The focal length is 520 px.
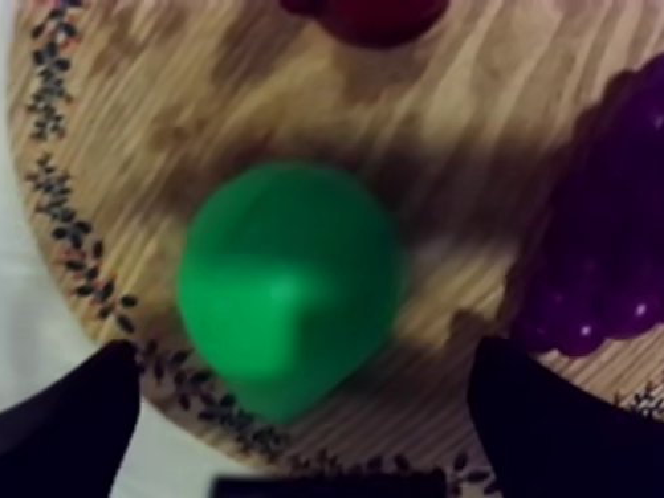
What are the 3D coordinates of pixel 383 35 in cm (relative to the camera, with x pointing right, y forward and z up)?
(1.8, 16.1, 7.1)

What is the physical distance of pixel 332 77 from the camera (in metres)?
0.170

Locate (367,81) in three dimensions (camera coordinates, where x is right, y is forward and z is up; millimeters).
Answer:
(13, 168, 57)

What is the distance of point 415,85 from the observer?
0.166m

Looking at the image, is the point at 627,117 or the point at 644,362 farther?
the point at 644,362

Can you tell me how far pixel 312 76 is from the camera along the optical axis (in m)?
0.171

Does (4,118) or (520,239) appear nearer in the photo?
(520,239)

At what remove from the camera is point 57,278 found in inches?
7.81

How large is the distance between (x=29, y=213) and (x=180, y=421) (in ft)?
0.368

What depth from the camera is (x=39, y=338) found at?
22.3 cm

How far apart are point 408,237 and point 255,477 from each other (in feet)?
0.427

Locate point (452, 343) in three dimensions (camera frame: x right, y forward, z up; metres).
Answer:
(0.045, 0.184, -0.035)

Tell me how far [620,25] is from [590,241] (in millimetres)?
81

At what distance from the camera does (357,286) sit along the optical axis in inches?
5.13

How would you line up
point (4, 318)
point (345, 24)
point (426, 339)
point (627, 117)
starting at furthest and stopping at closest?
point (4, 318) > point (426, 339) > point (345, 24) > point (627, 117)

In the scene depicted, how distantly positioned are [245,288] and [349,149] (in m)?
0.071

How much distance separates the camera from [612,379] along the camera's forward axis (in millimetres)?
171

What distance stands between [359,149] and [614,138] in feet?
0.279

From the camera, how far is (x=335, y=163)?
0.176m

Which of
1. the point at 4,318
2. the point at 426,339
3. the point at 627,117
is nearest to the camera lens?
the point at 627,117

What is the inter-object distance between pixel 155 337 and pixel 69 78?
112 mm

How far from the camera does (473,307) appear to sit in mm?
181
